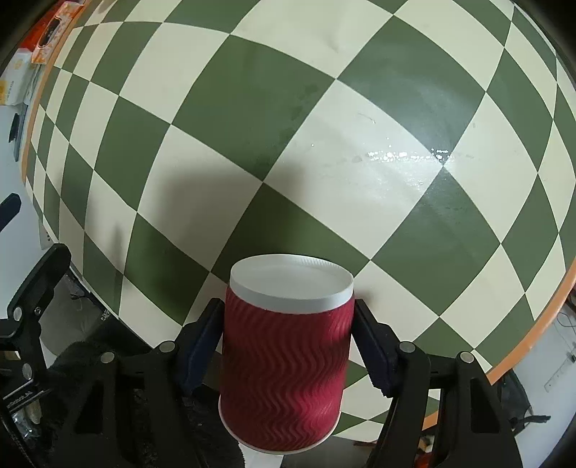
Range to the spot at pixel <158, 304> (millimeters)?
203 millimeters
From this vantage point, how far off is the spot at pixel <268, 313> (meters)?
0.08 meters
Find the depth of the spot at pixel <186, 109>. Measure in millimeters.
132 millimeters
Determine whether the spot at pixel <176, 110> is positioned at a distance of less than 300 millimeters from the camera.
yes
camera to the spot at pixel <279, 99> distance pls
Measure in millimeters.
121 millimeters
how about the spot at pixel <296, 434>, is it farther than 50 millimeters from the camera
yes
